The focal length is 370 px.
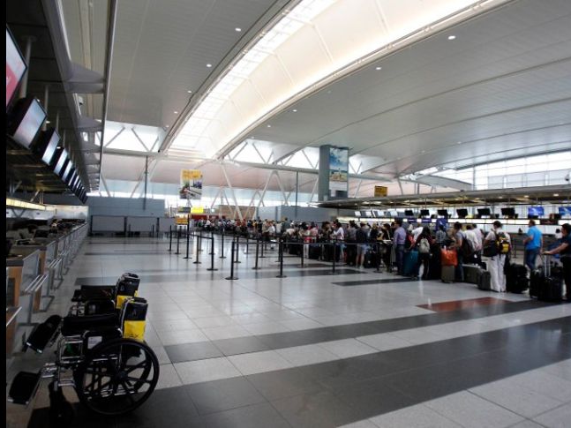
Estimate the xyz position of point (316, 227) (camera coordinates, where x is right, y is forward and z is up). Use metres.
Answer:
(1.67, 19.88, -0.71)

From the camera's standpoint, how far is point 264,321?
19.2ft

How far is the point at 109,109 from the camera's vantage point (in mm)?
23033

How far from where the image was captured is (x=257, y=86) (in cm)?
2255

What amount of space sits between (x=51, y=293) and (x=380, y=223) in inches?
977

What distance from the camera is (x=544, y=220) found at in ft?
56.7

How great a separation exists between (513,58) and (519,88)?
433 cm

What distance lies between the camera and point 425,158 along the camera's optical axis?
1487 inches

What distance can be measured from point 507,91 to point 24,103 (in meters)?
21.3

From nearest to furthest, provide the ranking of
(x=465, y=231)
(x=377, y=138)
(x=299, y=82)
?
(x=465, y=231) < (x=299, y=82) < (x=377, y=138)

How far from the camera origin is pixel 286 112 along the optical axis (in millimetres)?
23002

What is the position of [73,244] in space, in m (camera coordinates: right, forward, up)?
(-6.59, 11.63, -0.93)

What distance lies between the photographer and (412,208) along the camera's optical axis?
2557 cm

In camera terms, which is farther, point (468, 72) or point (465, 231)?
point (468, 72)

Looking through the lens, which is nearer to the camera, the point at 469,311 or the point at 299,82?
the point at 469,311

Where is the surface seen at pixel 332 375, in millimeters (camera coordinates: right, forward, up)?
(489, 3852, -1684)

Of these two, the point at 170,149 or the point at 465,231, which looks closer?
the point at 465,231

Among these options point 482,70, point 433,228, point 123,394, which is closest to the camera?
point 123,394

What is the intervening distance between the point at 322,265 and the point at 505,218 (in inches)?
401

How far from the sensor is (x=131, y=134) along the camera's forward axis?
1405 inches

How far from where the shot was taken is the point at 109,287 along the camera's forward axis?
492 centimetres

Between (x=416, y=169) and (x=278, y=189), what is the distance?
70.4 feet

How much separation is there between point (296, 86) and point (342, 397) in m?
18.7
